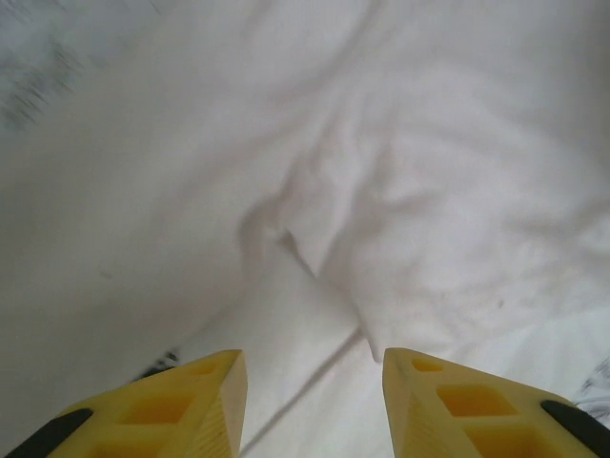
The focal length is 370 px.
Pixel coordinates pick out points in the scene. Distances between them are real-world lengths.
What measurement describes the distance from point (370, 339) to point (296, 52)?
0.455 feet

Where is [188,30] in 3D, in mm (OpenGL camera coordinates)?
(-58, 96, -178)

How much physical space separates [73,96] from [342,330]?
0.165 m

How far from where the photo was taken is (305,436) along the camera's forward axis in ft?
0.523

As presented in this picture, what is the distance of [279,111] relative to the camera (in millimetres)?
175

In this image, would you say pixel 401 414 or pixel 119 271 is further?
pixel 119 271

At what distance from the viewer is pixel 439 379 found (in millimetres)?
73

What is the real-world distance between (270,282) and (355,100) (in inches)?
3.74

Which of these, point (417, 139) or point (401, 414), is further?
point (417, 139)

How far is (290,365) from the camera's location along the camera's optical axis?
163 millimetres

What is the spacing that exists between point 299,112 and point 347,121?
0.076 feet

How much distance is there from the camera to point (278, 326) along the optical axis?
165 mm

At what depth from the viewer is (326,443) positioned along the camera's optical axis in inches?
6.28

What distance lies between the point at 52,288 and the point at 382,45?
0.627 ft

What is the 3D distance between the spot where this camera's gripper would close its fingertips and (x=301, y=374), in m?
0.075

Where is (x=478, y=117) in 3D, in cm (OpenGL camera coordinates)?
(8.3, 5.4, -17.9)

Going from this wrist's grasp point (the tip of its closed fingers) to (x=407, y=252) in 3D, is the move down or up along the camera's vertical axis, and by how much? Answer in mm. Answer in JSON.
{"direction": "up", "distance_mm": 24}

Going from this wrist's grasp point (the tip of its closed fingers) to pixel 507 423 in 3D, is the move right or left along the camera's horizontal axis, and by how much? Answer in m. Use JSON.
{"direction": "right", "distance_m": 0.030}

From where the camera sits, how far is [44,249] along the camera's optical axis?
0.543 ft

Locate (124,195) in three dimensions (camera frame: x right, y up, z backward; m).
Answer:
(-0.084, 0.016, -0.168)

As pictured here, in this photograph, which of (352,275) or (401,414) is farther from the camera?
(352,275)

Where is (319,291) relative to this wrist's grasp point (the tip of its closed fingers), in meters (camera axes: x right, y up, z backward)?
(0.003, 0.007, -0.073)

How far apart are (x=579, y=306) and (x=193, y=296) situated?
0.584ft

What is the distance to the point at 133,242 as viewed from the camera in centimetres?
16.7

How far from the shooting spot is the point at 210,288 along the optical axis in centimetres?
16.6
